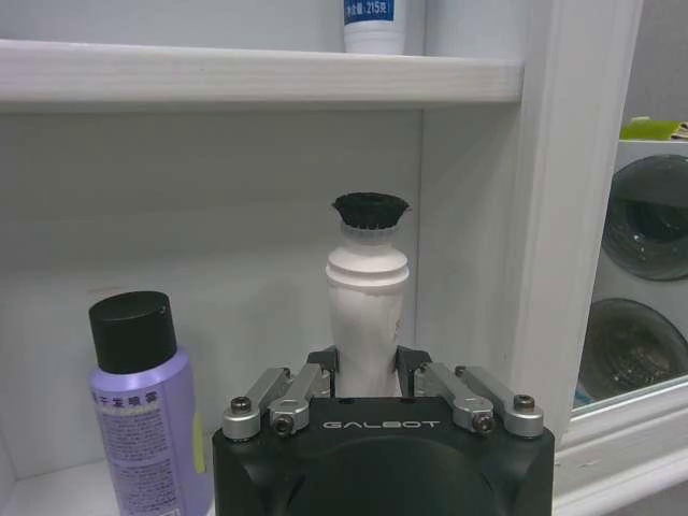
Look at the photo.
1. which is nearer, pixel [233, 271] or the purple bottle at [139, 414]
the purple bottle at [139, 414]
2. Figure out whether pixel [387, 45] or pixel [639, 481] is nearer the camera.
pixel [387, 45]
3. What distance separates pixel [574, 170] from the camera in inches? A rough figure will do. Say it as you would aloud.
seven inches
4. Need to know if pixel [556, 163] is further from the camera than pixel [601, 441]. Write 1 for yes and 0 for no.
0
5. please estimate depth for pixel [209, 20]
Measure in inches. A rough figure will do. Say it as you would aloud.
eight inches
